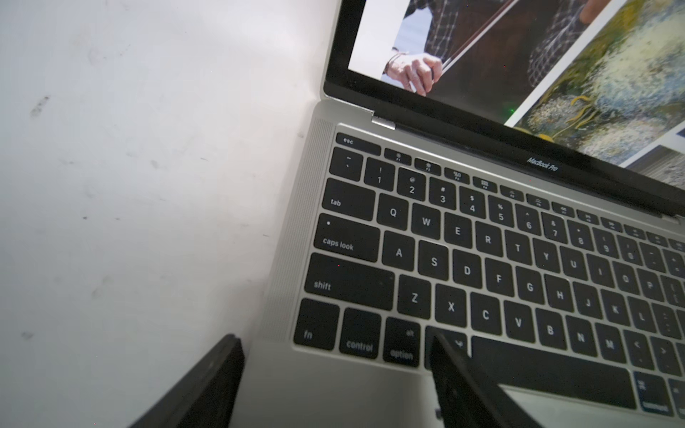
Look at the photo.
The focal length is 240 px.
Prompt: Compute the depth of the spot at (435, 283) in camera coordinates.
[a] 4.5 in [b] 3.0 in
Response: [a]

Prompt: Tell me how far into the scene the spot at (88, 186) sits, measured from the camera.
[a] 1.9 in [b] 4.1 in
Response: [b]

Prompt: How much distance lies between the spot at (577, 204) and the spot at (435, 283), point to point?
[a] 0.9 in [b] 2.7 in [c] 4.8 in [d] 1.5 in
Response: [c]

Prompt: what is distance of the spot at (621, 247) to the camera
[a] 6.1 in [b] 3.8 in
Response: [a]

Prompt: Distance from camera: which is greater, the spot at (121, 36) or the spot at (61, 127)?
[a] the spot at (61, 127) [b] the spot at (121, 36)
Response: [b]

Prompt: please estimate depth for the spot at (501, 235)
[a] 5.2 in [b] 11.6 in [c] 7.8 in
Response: [a]

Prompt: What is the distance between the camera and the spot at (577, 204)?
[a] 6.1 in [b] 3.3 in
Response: [a]

